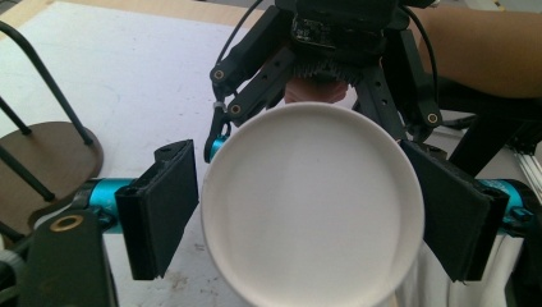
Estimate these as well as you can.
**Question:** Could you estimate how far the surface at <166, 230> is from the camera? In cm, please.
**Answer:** 7.7cm

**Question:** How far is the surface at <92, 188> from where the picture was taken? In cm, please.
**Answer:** 7.8cm

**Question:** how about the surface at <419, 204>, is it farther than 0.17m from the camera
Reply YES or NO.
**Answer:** NO

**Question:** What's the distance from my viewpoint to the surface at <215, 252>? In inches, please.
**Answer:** 3.0in

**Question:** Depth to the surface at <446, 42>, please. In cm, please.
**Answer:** 25.4cm

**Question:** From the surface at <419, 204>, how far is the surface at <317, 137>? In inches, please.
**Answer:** 1.3in

